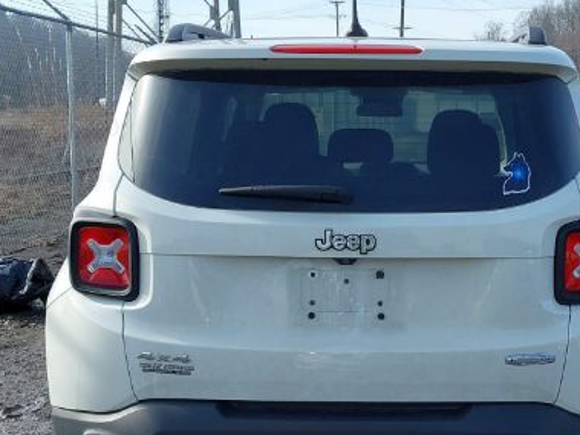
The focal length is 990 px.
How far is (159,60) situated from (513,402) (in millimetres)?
1520

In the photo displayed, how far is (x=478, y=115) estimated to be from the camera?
10.2ft

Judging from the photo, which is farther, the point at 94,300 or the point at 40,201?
the point at 40,201

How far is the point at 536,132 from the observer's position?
3091 millimetres

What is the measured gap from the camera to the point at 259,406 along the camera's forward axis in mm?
2968

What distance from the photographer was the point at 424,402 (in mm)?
2898

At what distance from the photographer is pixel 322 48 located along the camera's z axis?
3.16 metres

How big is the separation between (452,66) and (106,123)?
43.5ft

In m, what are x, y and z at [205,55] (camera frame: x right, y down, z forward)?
(-0.25, -0.49, 3.15)

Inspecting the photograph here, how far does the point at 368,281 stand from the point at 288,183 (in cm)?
39

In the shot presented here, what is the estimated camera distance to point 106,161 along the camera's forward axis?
3227 mm

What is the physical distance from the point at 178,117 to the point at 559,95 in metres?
1.21

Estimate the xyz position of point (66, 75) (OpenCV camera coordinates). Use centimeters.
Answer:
(-272, -171, 1268)

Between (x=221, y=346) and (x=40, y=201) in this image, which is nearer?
(x=221, y=346)

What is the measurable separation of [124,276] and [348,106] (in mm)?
881

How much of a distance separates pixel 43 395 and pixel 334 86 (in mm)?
3367

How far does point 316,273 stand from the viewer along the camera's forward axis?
2.97m

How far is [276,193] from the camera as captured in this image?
3008 mm

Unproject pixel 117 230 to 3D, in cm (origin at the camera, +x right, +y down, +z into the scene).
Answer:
(-53, 4, 309)

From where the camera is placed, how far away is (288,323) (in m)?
2.96
